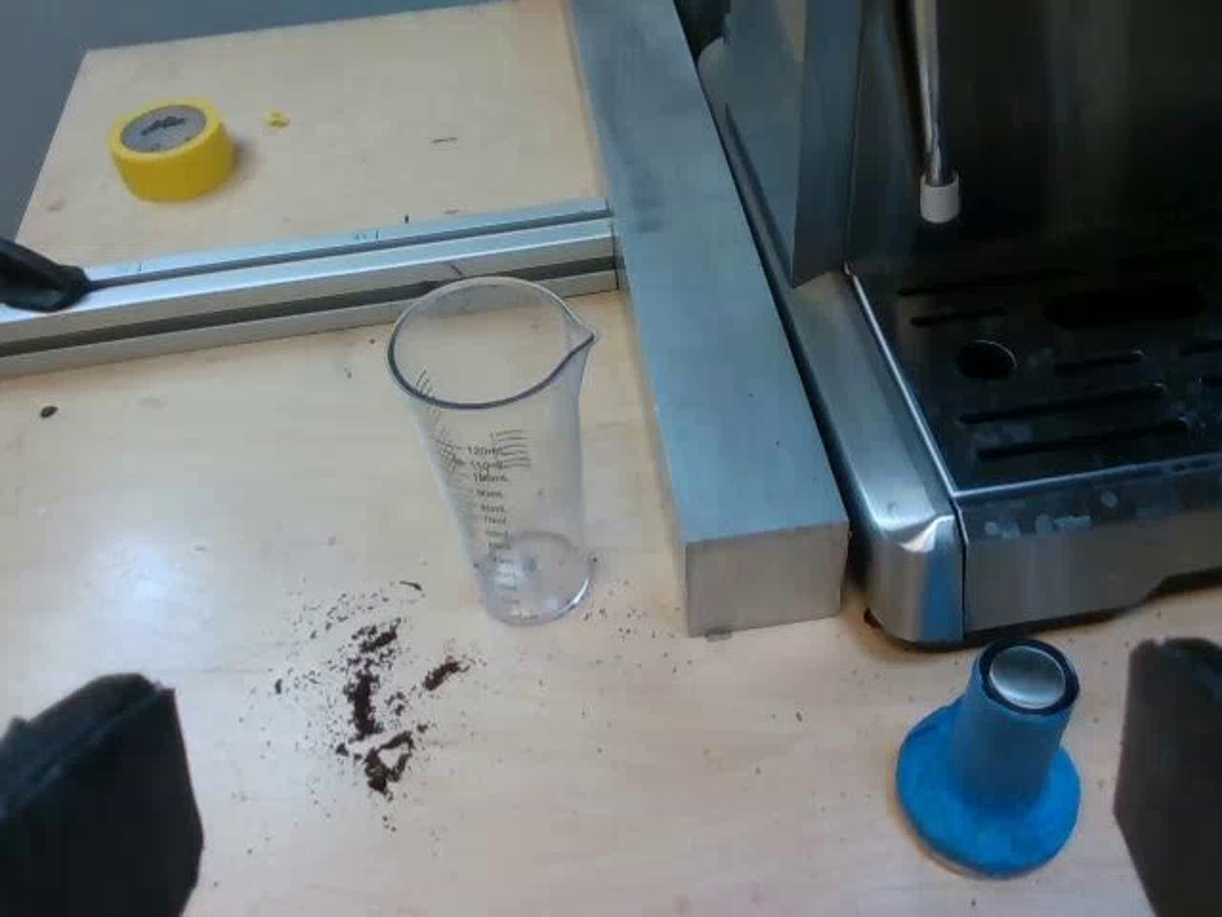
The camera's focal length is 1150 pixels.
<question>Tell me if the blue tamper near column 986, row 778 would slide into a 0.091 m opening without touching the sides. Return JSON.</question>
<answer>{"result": true}</answer>
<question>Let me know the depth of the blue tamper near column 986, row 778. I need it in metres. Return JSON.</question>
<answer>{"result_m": 0.309}</answer>
